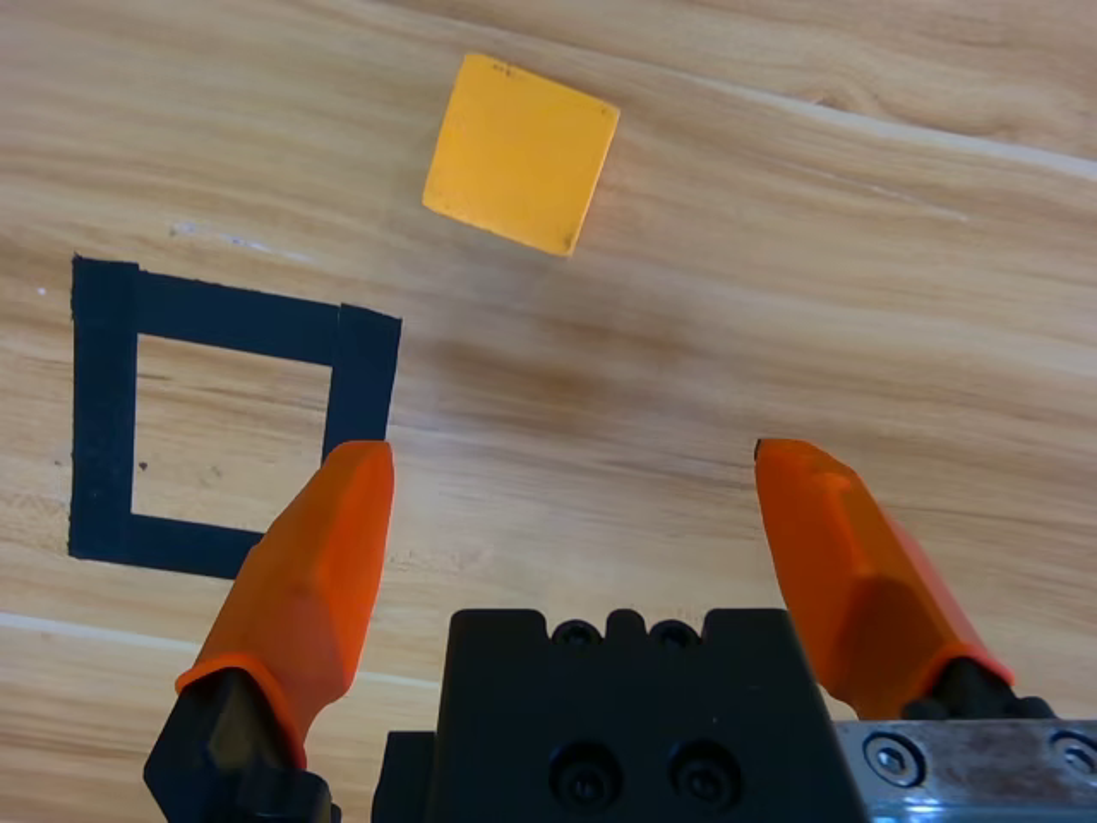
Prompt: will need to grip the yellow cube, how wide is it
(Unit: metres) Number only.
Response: 0.040

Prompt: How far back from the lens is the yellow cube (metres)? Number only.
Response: 0.164

